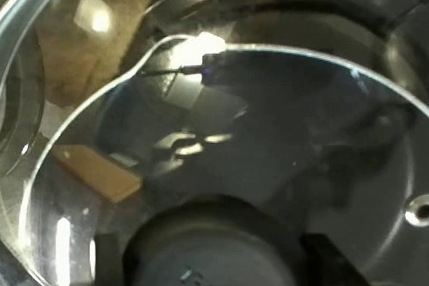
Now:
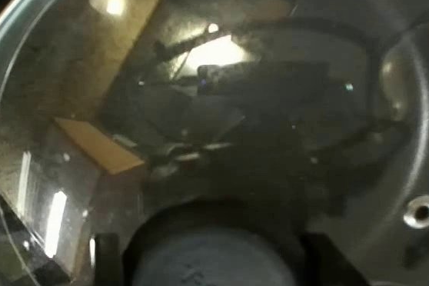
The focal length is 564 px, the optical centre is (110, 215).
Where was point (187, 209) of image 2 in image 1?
moved
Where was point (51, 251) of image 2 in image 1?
out of view
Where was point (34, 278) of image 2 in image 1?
out of view
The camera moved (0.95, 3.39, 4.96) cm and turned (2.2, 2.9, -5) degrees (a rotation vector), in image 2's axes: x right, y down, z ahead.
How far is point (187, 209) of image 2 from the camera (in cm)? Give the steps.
Match in image 1: it moved, so can't triangulate
Estimated depth: about 16.1 cm
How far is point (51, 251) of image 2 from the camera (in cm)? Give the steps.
Match in image 1: out of view, so can't triangulate
Estimated depth: about 20.5 cm
